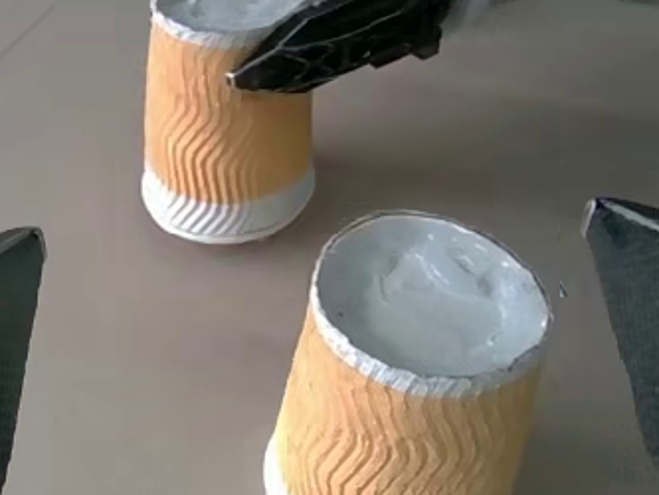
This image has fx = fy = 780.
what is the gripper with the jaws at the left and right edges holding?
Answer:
nothing, its jaws are open
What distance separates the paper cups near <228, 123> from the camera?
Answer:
About 0.266 metres.
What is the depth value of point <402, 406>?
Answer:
About 0.169 metres.
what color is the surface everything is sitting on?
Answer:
it's a greyish brown.
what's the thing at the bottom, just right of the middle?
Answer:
it's a ripple-textured cup with something pale inside.
